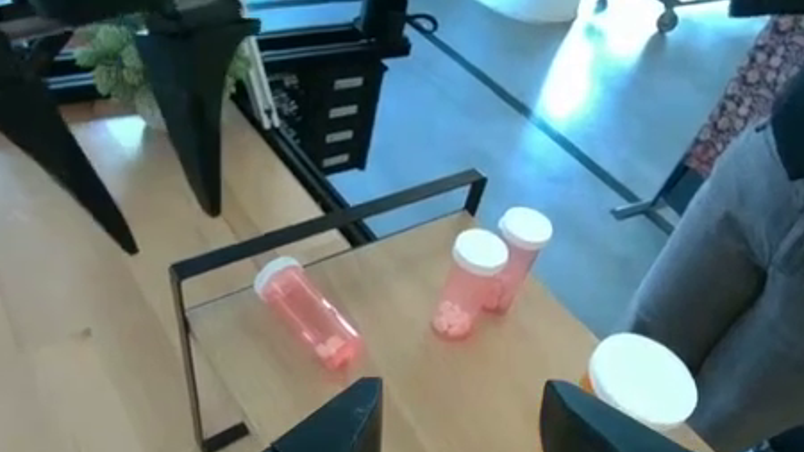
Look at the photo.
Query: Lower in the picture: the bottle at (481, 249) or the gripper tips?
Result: the gripper tips
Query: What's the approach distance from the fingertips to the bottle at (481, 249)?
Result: 21.9 cm
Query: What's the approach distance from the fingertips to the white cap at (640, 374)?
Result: 12.5 cm
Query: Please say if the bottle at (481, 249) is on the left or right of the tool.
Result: right
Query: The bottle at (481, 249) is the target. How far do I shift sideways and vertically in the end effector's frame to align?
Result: right by 2.7 cm, then down by 2.5 cm
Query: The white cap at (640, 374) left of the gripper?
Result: no
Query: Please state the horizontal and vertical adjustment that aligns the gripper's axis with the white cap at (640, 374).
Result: right by 8.6 cm, then down by 5.5 cm
